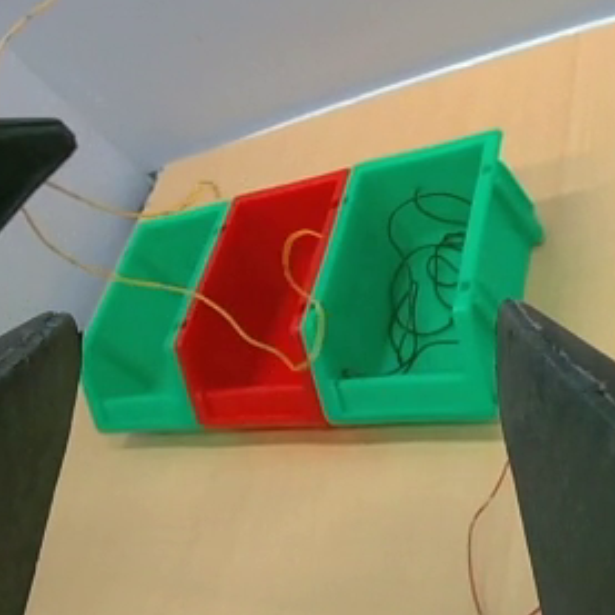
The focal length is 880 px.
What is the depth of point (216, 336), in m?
0.653
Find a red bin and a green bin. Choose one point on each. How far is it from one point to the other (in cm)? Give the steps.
Red bin: at (214, 376), depth ~ 64.2 cm
Green bin: at (436, 234), depth ~ 64.4 cm
Difference across the image ~ 19.3 cm
Depth difference = 64.4 - 64.2 = 0.2 cm
Distance = sqrt(difference across the image**2 + depth difference**2) = sqrt(19.3**2 + 0.2**2) = 19.3 cm
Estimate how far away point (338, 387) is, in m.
0.558
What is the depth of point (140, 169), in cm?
105.2
